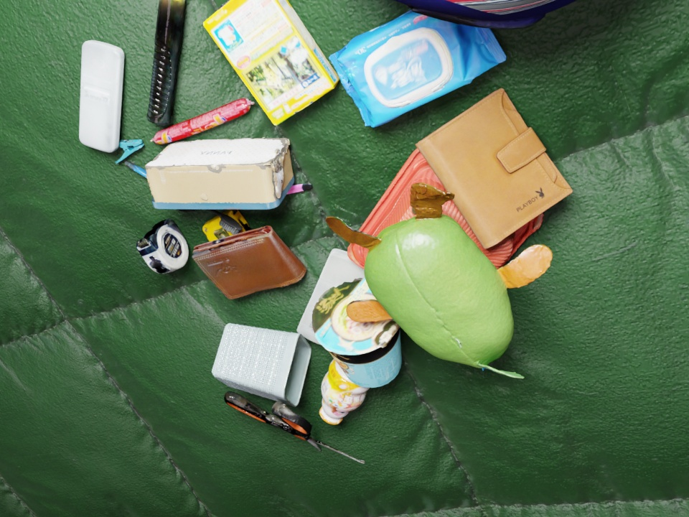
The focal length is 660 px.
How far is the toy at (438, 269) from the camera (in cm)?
68.1
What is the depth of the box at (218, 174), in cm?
79.9
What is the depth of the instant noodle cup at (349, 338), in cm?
83.2
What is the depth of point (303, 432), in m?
0.949
